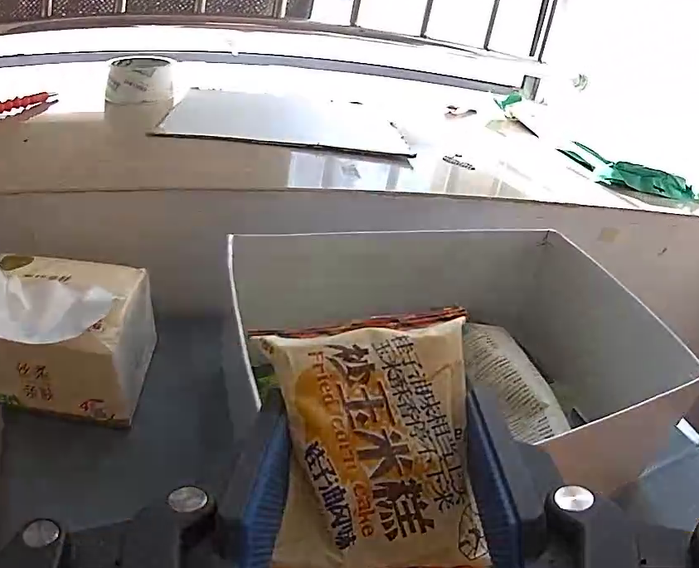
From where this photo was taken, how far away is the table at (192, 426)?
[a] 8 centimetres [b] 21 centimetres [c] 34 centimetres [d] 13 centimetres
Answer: [c]
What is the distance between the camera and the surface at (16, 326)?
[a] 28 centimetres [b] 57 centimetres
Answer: [a]
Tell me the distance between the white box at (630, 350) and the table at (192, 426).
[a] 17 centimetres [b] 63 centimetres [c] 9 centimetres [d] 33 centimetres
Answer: [d]
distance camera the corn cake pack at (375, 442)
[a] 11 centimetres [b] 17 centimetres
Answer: [a]
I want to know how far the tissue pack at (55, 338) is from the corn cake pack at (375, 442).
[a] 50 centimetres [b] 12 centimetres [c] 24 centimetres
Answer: [c]
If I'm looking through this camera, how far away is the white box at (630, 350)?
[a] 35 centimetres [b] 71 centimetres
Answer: [a]
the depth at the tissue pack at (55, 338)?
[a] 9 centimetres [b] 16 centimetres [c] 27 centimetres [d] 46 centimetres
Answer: [c]
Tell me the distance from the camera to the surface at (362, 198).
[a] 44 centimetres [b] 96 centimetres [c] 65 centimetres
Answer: [a]
